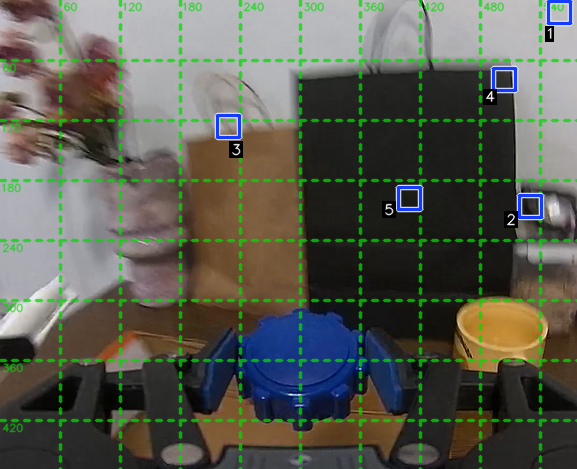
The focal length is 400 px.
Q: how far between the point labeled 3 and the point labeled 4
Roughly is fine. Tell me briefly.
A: Somewhere around 409 millimeters.
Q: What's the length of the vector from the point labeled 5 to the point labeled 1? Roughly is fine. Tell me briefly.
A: About 343 millimeters, straight-line.
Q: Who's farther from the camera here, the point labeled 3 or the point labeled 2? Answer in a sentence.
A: The point labeled 3 lies farther out.
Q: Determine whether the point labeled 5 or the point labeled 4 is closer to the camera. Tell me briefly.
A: the point labeled 4
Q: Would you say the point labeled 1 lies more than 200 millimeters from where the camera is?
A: yes
